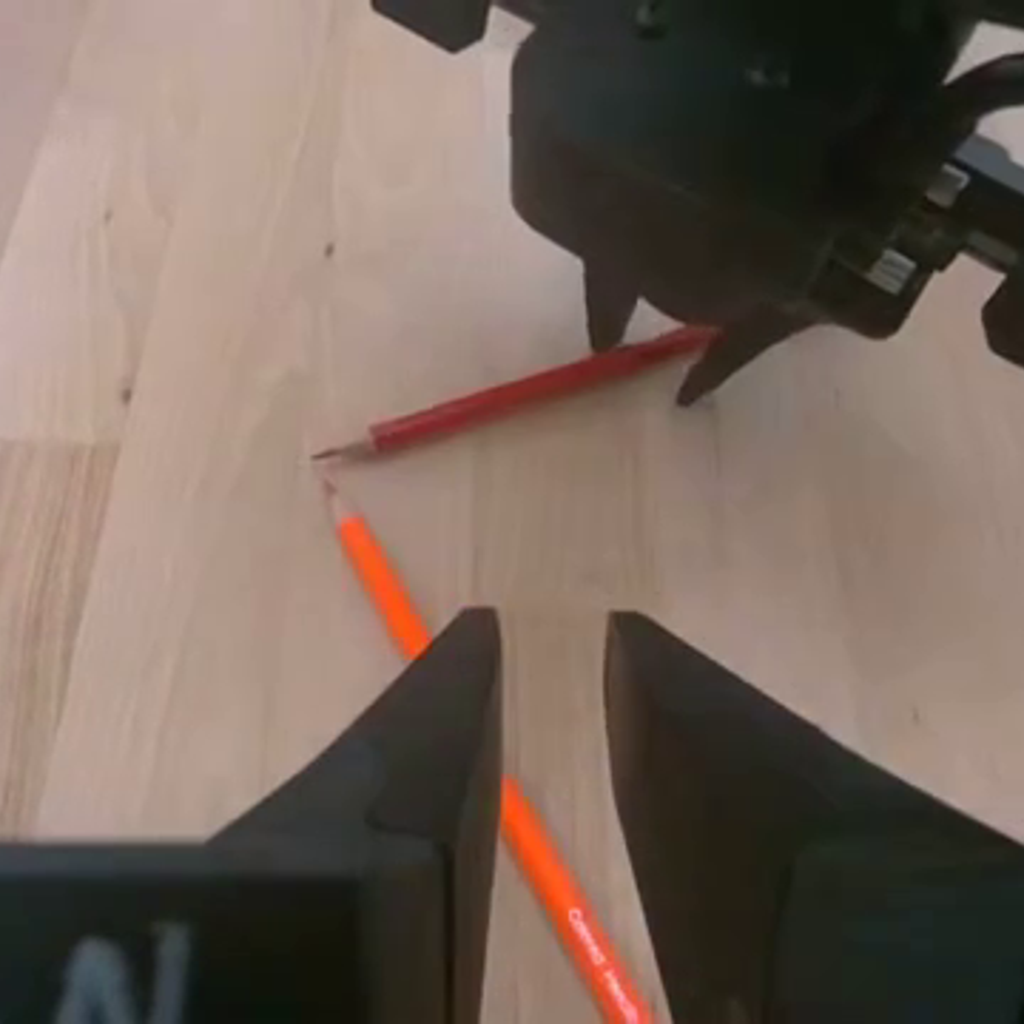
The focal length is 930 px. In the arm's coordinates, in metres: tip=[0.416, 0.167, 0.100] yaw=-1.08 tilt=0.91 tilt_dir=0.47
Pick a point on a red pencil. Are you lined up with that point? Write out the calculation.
Red pencil: at (627, 359)
Going straight down, the gripper lands at: (510, 849)
Error right in the image ≈ 0.036 m
Error up in the image ≈ 0.134 m
Image right, in the arm's axes = (cos(yaw), sin(yaw)) = (cos(-1.08), sin(-1.08)) = (0.471, -0.882)
Image up, in the arm's axes = (-sin(yaw), cos(yaw)) = (0.882, 0.471)
Move = error right × image right + error up × image up = 0.036 × (0.471, -0.882) + 0.134 × (0.882, 0.471) = (0.135, 0.031) m
New position = tip + move = (0.416, 0.167) + (0.135, 0.031) = (0.551, 0.198) m
Distance to move = √(0.135² + 0.031²) = 0.139 m
Lined up (within 0.02 m)? 0.139 ≥ 0.02, so no
